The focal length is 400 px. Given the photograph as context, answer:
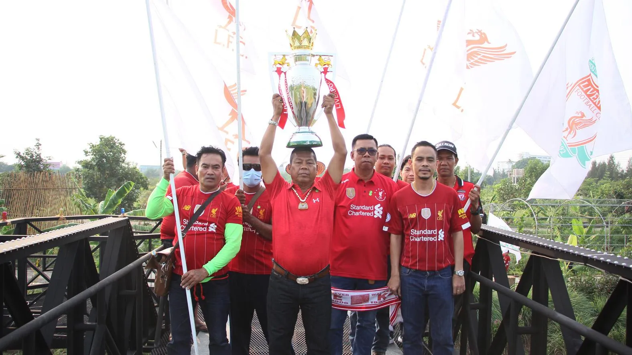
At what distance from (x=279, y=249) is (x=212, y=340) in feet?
2.98

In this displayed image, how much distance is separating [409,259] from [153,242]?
449 inches

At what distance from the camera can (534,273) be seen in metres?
2.75

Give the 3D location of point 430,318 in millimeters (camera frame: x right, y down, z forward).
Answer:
(887, 1092, 3098)

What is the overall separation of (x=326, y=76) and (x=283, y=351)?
7.32 ft

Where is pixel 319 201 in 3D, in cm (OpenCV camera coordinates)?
(3, 18, 294)

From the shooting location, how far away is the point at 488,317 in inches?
134

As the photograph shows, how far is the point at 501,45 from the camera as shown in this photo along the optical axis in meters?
4.70

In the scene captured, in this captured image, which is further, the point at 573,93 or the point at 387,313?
the point at 573,93

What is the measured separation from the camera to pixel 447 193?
319 cm

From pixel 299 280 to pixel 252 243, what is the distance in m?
0.81

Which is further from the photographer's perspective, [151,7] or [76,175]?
[76,175]

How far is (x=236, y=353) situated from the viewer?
3.35 meters

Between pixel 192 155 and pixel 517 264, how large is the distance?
10.1 m

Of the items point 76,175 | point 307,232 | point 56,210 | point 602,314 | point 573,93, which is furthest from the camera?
point 76,175

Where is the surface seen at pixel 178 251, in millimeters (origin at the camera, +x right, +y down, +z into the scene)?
(-1081, 582, 3156)

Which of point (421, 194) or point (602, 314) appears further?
point (421, 194)

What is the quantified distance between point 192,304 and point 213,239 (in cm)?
56

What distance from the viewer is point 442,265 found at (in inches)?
121

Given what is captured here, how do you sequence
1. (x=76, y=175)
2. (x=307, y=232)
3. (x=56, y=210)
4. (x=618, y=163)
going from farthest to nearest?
(x=618, y=163) > (x=76, y=175) > (x=56, y=210) > (x=307, y=232)

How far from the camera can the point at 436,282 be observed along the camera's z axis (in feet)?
9.99

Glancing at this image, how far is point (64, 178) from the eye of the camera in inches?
593

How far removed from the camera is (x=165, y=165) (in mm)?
3115
